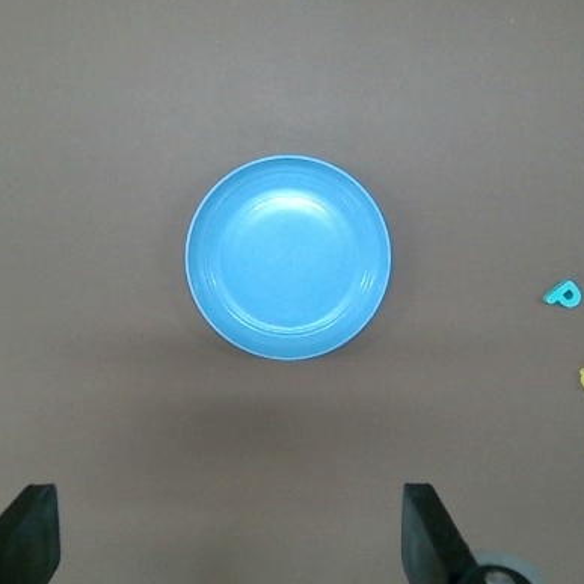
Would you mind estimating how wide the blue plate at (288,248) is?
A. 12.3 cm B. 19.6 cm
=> B
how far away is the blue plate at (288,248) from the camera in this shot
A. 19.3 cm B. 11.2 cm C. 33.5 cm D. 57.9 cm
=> D
